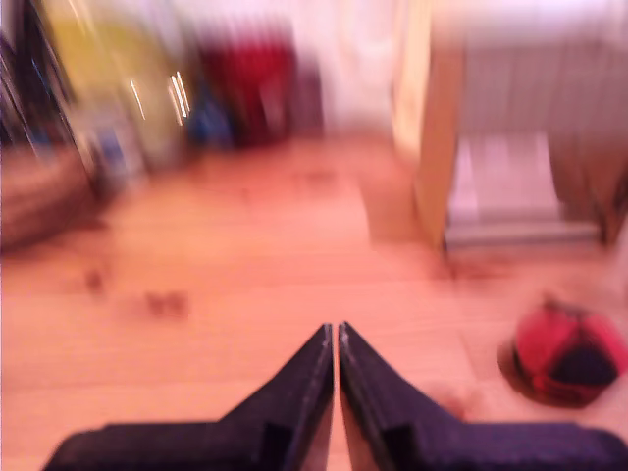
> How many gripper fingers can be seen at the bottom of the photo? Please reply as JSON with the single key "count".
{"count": 2}
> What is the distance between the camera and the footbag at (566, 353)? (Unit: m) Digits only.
0.247
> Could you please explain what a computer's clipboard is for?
It temporarily stores copied or cut data so that it can be pasted somewhere else.
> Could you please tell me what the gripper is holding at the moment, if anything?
Nothing, it's empty.
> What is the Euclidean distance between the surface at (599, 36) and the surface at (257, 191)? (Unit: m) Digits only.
0.325
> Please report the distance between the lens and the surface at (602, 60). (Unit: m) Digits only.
0.292
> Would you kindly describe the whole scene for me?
The photo is blurry and shows a light wooden surface with a pinkish tint. A round red and black object lies on the right, with a box-like wooden structure behind it, and various indistinct colourful items are gathered at the back left. Dark gripper fingers reach in from the bottom edge.
